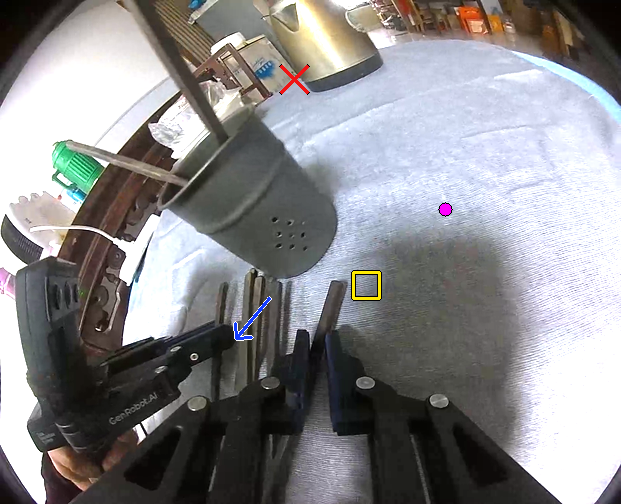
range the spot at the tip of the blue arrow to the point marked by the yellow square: 10.5 cm.
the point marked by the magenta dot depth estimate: 12.8 cm.
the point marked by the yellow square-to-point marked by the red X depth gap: 161.3 cm.
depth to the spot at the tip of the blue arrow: 17.1 cm.
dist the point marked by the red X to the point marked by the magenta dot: 247.5 cm.
